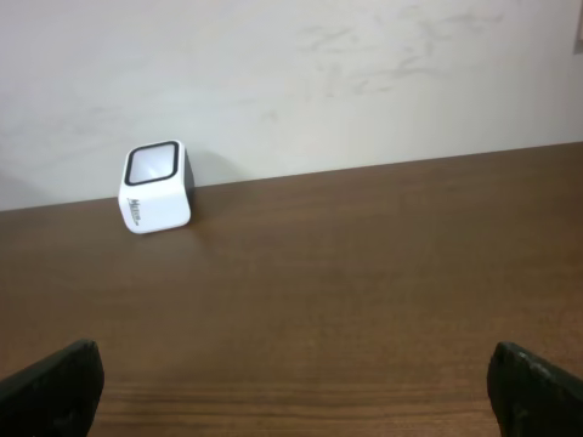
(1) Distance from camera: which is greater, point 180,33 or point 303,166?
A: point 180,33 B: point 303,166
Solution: B
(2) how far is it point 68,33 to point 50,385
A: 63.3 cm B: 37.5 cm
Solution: A
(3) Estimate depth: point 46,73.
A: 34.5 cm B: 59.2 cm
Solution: B
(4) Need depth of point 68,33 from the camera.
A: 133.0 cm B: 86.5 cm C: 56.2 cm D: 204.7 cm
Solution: C
